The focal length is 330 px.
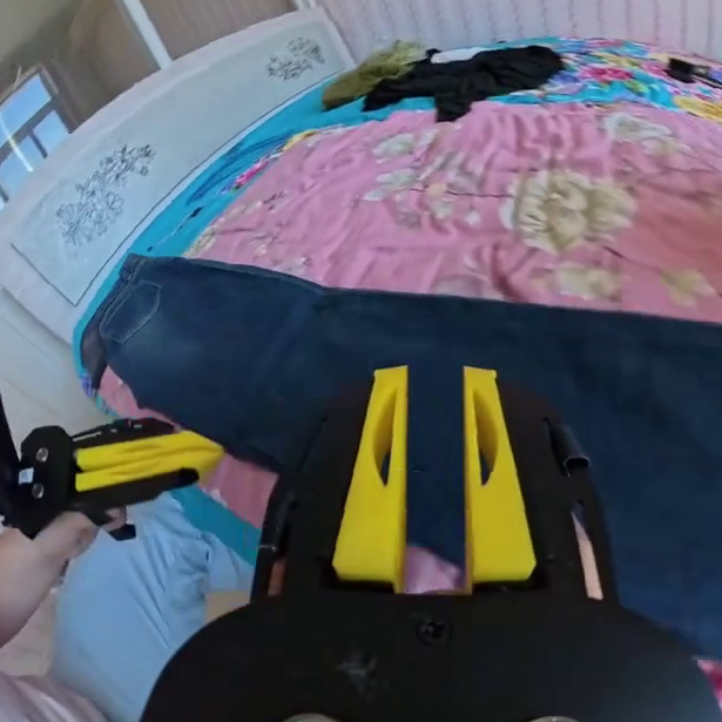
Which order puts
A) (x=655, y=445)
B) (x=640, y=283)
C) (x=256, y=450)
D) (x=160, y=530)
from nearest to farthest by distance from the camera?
(x=655, y=445)
(x=640, y=283)
(x=256, y=450)
(x=160, y=530)

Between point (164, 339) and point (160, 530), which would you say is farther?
point (164, 339)

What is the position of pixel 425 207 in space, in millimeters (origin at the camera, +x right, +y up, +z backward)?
(83, 216, -428)

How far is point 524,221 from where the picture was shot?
1.100ft

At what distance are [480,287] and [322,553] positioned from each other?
11.62 inches

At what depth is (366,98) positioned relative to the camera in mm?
879

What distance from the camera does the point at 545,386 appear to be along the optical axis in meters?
0.21

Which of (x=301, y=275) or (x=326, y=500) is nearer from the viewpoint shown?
(x=326, y=500)

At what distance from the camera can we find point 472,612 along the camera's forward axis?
0.04 m

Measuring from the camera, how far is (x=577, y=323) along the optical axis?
208mm

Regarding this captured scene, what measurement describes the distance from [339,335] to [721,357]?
33.1 cm

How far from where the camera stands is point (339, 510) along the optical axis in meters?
0.07

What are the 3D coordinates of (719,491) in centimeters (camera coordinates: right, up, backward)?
(21.8, -8.3, -11.1)

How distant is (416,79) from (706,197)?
3.012ft

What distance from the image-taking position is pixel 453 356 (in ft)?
0.84

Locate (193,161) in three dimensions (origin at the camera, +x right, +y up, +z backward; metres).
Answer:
(-0.724, 0.796, -1.147)

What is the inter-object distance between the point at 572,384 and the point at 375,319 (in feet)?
0.60

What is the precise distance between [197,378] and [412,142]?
549 mm

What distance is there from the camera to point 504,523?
0.06m

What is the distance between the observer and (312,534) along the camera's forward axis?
0.07 metres

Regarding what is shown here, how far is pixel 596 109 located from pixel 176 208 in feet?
4.36

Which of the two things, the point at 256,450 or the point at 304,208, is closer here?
the point at 256,450

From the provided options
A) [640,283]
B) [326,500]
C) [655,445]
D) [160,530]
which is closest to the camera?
[326,500]
